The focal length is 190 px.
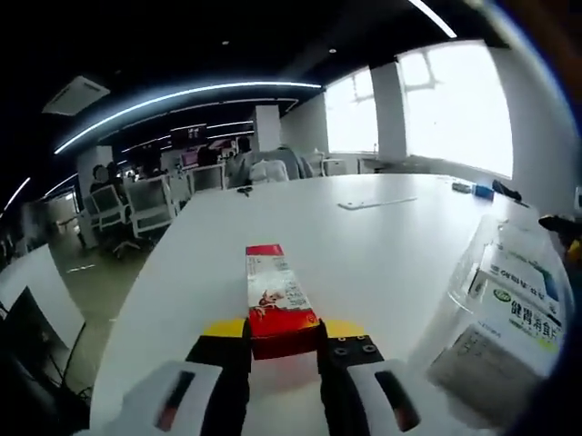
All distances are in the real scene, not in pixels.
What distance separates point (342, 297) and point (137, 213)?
6.740 feet

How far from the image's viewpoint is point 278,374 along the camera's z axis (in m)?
0.11

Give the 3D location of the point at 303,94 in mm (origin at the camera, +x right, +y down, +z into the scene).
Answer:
(443, -3965, 4543)

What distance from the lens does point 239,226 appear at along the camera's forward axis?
41.0cm

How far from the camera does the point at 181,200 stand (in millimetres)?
2269

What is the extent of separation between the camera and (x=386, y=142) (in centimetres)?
273.1

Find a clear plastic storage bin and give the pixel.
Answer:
(506, 309)

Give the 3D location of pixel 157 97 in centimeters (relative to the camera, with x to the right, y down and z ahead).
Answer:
(-259.7, -267.9, 246.4)

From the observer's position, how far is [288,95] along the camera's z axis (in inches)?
181.05

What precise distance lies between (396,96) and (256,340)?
3.51 meters

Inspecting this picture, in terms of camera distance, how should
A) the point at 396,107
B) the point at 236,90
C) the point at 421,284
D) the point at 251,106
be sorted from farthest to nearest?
the point at 251,106, the point at 236,90, the point at 396,107, the point at 421,284

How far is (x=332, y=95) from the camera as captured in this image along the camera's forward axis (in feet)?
12.22

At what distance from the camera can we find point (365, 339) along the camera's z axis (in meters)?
0.08

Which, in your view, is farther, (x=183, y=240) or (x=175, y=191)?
(x=175, y=191)

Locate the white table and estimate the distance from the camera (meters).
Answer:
[364,236], 0.315 meters

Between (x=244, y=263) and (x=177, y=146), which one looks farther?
(x=177, y=146)

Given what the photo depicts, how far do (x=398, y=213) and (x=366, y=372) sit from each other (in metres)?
0.45

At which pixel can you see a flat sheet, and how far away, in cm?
(375,203), 50.9 cm

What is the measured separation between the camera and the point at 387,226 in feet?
1.13

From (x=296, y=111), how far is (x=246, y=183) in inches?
204.34
